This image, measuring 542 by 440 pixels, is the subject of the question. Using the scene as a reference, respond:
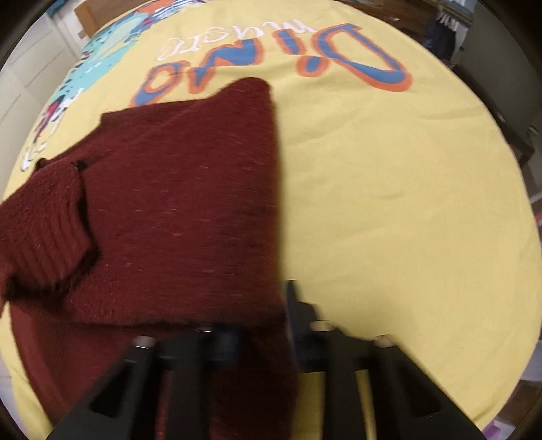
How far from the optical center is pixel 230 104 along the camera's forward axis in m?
0.14

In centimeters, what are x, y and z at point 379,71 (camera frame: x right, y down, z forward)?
(12.6, -18.1, 16.0)

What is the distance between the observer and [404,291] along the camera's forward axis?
106mm

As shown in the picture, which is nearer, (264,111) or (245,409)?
(245,409)

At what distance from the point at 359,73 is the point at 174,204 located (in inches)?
8.33

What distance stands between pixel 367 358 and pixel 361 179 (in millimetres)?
108

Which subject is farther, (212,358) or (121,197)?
(121,197)

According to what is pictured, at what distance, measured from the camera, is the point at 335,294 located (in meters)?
0.11

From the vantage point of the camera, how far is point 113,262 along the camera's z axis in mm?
117

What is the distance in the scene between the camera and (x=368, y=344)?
69 mm

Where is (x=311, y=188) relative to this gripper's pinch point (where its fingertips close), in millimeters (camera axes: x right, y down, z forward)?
(27, -64, 0)

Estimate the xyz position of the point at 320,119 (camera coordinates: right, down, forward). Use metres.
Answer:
(0.041, -0.087, 0.143)

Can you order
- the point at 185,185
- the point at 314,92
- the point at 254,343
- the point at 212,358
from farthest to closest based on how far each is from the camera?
1. the point at 314,92
2. the point at 185,185
3. the point at 254,343
4. the point at 212,358

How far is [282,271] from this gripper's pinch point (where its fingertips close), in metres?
0.02

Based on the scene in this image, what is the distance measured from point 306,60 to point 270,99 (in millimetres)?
84

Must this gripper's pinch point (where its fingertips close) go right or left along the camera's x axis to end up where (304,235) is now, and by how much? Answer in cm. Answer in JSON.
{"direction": "right", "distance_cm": 2.0}

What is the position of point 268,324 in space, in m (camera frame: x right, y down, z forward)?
(0.001, 0.048, 0.100)

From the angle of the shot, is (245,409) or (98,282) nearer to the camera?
(245,409)

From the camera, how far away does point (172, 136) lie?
137 millimetres

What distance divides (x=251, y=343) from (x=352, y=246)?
0.08 meters

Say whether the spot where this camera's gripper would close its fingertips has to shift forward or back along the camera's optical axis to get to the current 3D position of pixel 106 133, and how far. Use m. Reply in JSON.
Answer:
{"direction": "forward", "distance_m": 0.025}

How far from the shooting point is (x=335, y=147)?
13.6 centimetres

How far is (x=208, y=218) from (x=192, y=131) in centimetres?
7.3

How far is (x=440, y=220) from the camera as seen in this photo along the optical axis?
11.4cm

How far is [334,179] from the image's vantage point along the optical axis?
129mm

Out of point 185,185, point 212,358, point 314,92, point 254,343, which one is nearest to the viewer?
point 212,358

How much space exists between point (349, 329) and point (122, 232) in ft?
0.53
